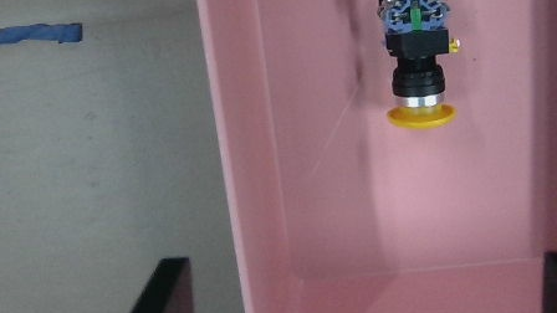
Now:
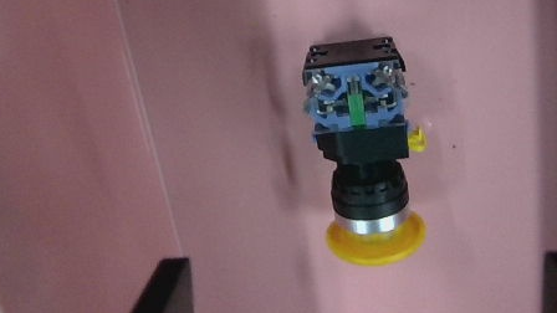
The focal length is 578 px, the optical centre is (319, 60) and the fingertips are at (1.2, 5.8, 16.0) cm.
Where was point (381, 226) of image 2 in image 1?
[426, 102]
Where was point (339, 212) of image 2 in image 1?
[397, 93]
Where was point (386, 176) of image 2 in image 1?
[432, 68]
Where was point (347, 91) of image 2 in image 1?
[410, 6]
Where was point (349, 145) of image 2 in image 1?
[410, 43]
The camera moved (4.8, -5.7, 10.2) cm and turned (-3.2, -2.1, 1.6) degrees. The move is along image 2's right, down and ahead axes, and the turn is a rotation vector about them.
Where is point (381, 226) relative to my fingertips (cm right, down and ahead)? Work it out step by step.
Match in image 1: (426, 102)
Lens distortion: small
With the camera's turn undone = (426, 102) rotated by (3.2, 2.1, -1.6) degrees = (448, 67)
Parallax in y = 67 - 226 = -159 px
Pixels from centre = 67 - 60 = 7 px
Depth = (focal length · move down - pixels from centre · move ahead) / parallax = (578 · (-5.7) - 7 · 10.2) / (-159) = (-3294.6 - 71.4) / (-159) = -3366 / (-159) = 21.2 cm
Right of the camera = (x - centre x) · depth / focal length = (381 - 319) · 21.2 / 578 = 2.3 cm
Down from the camera = (y - centre y) · depth / focal length = (226 - 60) · 21.2 / 578 = 6.1 cm
Offset = (right, down, depth) - fingertips = (2.3, 6.1, 21.2) - (1.2, 5.8, 16.0) = (1.1, 0.3, 5.2) cm
Would the fingertips close on that exact spot? no
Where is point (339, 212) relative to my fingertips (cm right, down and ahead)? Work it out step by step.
Match in image 1: (397, 93)
Lens distortion: small
With the camera's turn undone = (397, 93) rotated by (3.2, 2.1, -1.6) degrees = (419, 58)
Parallax in y = 58 - 212 = -154 px
Pixels from centre = 58 - 60 = -2 px
Depth = (focal length · move down - pixels from centre · move ahead) / parallax = (578 · (-5.7) - (-2) · 10.2) / (-154) = (-3294.6 - (-20.4)) / (-154) = -3274.2 / (-154) = 21.3 cm
Right of the camera = (x - centre x) · depth / focal length = (339 - 319) · 21.3 / 578 = 0.7 cm
Down from the camera = (y - centre y) · depth / focal length = (212 - 60) · 21.3 / 578 = 5.6 cm
Offset = (right, down, depth) - fingertips = (0.7, 5.6, 21.3) - (1.2, 5.8, 16.0) = (-0.5, -0.2, 5.3) cm
Would the fingertips close on that exact spot? no
